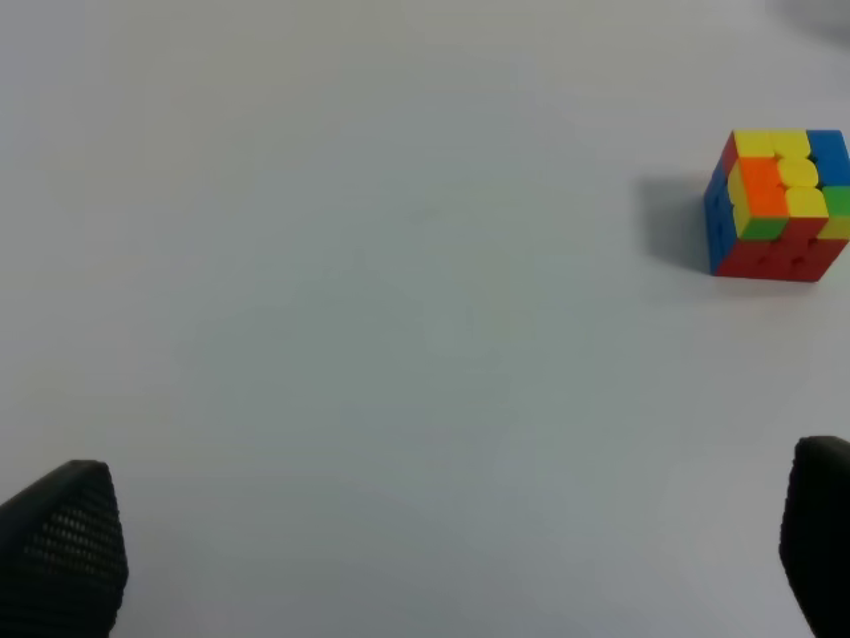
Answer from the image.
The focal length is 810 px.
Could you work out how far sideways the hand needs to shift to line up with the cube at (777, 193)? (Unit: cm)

16.5 centimetres to the right.

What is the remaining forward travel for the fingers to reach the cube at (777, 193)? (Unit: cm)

27.9 centimetres.

